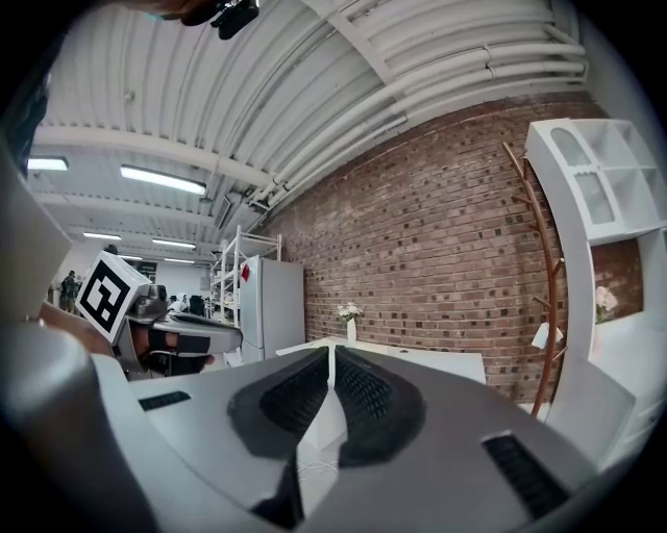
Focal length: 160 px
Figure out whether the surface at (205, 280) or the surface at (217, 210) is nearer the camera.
That would be the surface at (217, 210).
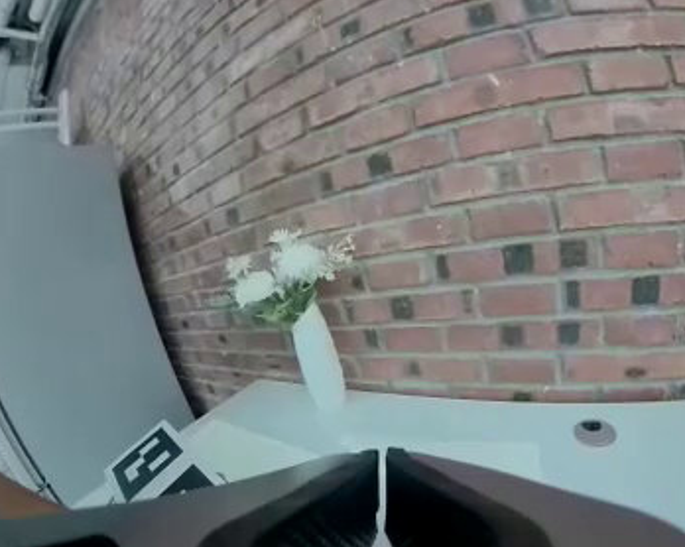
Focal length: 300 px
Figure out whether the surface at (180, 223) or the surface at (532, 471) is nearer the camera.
That would be the surface at (532, 471).
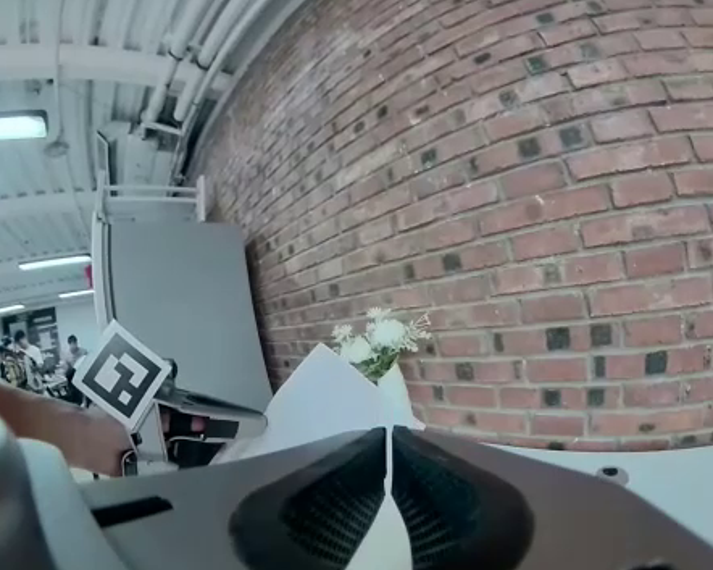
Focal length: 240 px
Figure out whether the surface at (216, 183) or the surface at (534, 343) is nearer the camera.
That would be the surface at (534, 343).
